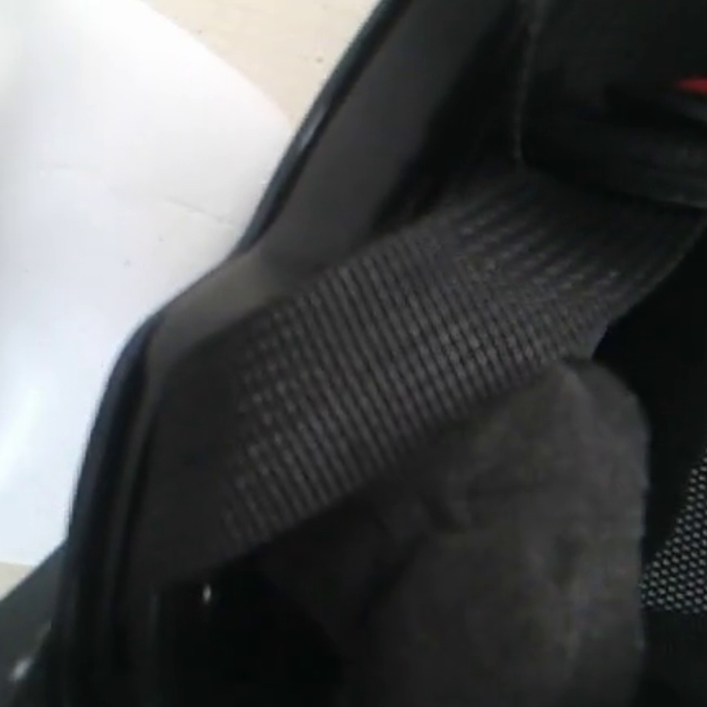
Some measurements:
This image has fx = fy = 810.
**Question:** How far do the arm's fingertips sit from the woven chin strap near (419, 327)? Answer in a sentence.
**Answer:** Right now, the woven chin strap near (419, 327) is 5.8 cm from the gripper tips.

